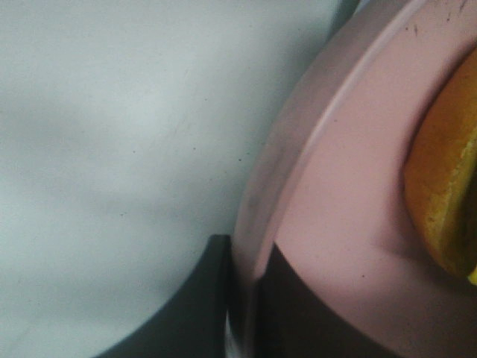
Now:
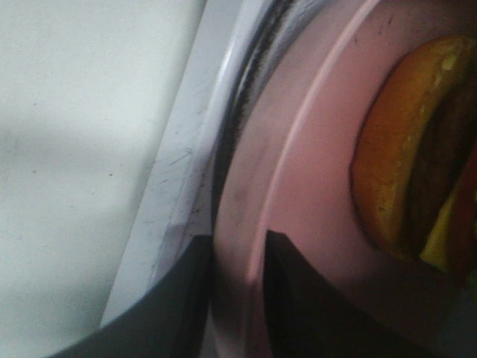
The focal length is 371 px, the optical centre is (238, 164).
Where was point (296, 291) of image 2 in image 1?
on the gripper
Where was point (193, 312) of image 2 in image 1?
on the gripper
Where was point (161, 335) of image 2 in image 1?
on the gripper
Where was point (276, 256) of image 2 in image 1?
on the gripper
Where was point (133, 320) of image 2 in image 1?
on the gripper
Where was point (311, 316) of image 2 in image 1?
on the gripper
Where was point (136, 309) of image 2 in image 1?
on the gripper
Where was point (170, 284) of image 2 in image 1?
on the gripper
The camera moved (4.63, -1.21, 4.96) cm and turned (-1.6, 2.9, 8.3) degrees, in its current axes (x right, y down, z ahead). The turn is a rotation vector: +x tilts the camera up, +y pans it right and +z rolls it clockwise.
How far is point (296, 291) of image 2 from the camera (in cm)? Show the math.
Same point in image 1: it moves with the camera, so can't triangulate
Depth by eye ≈ 8.2 cm
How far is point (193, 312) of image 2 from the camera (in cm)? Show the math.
Same point in image 1: it moves with the camera, so can't triangulate
Depth by eye ≈ 7.4 cm
